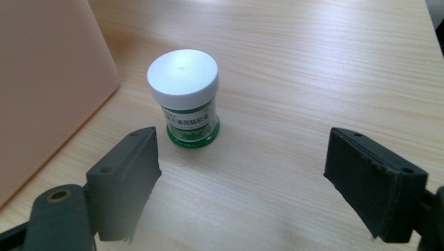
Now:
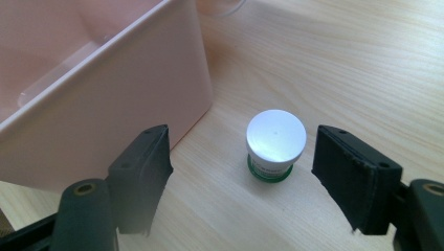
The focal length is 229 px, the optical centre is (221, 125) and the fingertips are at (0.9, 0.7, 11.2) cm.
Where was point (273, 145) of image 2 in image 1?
[179, 80]
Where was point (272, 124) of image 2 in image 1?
[177, 62]
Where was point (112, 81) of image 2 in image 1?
out of view
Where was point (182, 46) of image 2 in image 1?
out of view
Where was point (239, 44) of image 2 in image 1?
[146, 31]
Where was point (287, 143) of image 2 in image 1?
[196, 75]
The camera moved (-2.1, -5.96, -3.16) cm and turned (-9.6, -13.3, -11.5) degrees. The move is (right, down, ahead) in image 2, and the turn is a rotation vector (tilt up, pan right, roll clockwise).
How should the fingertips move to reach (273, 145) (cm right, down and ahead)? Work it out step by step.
In image 1: (179, 80)
Lens distortion: small
Corrected for the turn = (179, 80) rotated by (9.6, 13.3, 11.5) degrees = (246, 37)
Shift in y = 37 − 145 = -108 px
Pixels from centre = 37 − 125 = -88 px
Depth = (focal length × move down − pixels from centre × move ahead) ÷ shift = (229 × (-5.96) − (-88) × (-3.16)) ÷ (-108) = (-1364.84 − 278.08) ÷ (-108) = -1642.92 ÷ (-108) = 15.2 cm
Right of the camera = (x − centre x) × depth ÷ focal length = (273 − 221) × 15.2 ÷ 229 = 3.5 cm
Down from the camera = (y − centre y) × depth ÷ focal length = (145 − 125) × 15.2 ÷ 229 = 1.3 cm
From the fingertips = (right, down, depth) − fingertips = (3.5, 1.3, 15.2) − (0.9, 0.7, 11.2) = (2.6, 0.6, 4.0) cm
Between the fingers? no
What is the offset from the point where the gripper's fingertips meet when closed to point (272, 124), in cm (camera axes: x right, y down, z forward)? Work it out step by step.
In image 1: (177, 62)
Lens distortion: small
Corrected for the turn = (177, 62) rotated by (9.6, 13.3, 11.5) degrees = (247, 17)
Shift in y = 17 − 124 = -107 px
Pixels from centre = 17 − 125 = -108 px
Depth = (focal length × move down − pixels from centre × move ahead) ÷ shift = (229 × (-5.96) − (-108) × (-3.16)) ÷ (-107) = (-1364.84 − 341.28) ÷ (-107) = -1706.12 ÷ (-107) = 15.9 cm
Right of the camera = (x − centre x) × depth ÷ focal length = (272 − 221) × 15.9 ÷ 229 = 3.5 cm
Down from the camera = (y − centre y) × depth ÷ focal length = (124 − 125) × 15.9 ÷ 229 = -0.1 cm
From the fingertips = (right, down, depth) − fingertips = (3.5, -0.1, 15.9) − (0.9, 0.7, 11.2) = (2.6, -0.8, 4.7) cm
Between the fingers? no
